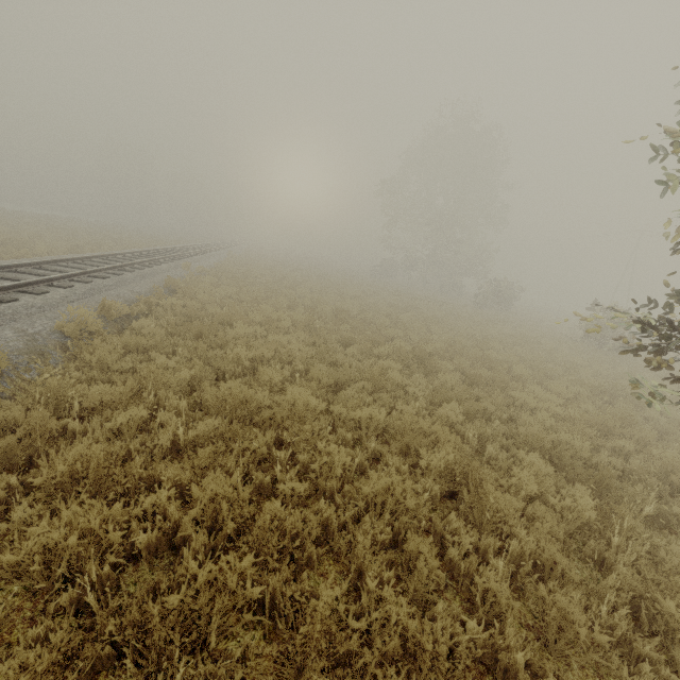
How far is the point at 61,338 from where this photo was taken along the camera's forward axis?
6.76m

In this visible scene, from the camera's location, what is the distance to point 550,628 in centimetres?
312

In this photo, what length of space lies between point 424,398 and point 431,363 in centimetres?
238

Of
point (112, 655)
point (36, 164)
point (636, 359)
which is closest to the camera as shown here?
point (112, 655)

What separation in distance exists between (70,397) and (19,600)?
3163 millimetres

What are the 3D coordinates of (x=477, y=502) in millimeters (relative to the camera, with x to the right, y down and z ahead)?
(1802, 2122, 4453)

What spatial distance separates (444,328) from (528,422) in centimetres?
943

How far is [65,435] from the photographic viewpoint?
4.62 meters

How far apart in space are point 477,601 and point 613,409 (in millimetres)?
7479

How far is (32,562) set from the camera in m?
2.70

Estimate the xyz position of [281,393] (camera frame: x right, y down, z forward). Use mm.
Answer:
(-1244, 1132, 7172)

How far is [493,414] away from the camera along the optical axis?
25.4 feet

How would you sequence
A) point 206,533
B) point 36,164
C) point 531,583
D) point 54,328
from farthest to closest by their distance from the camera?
point 36,164, point 54,328, point 531,583, point 206,533

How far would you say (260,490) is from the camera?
438cm

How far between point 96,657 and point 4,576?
1.03 meters

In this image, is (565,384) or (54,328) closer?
(54,328)

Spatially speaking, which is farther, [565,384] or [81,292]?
[565,384]

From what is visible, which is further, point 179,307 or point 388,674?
point 179,307

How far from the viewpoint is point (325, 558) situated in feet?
11.9

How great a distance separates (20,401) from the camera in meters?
4.76
